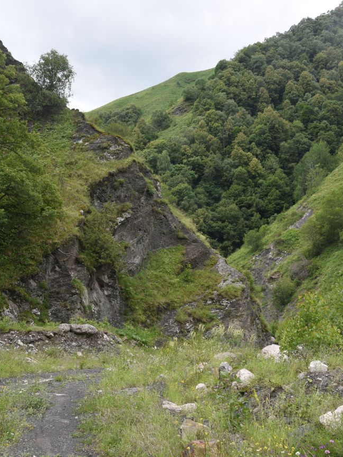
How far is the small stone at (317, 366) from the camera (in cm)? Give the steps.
Edges: (308, 366), (328, 366)
Actual size ≈ 36.1 cm
Size in pixels = 328 − 308 = 20 px
Focal length ≈ 340 px
Depth = focal length × actual size / size in pixels = 340 × 36.1 / 20 = 613.7 cm
